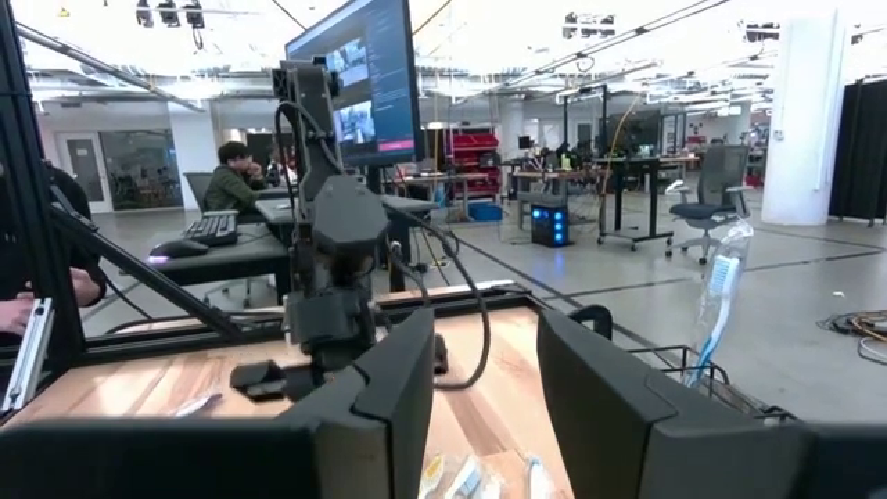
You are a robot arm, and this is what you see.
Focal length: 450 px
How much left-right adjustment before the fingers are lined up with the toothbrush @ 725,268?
0.204m to the right, roughly.
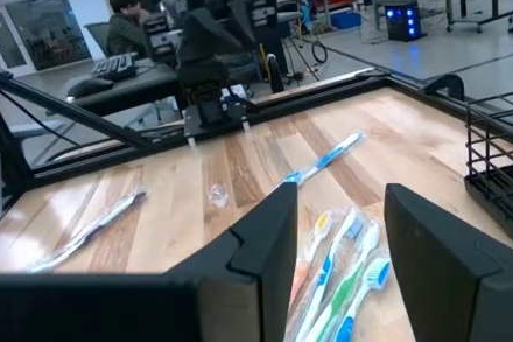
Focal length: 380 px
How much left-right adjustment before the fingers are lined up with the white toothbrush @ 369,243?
0.050m to the right, roughly.
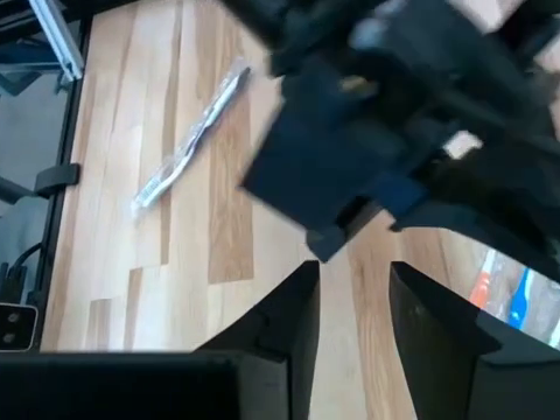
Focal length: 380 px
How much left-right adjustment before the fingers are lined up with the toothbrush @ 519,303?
0.135m to the right, roughly.
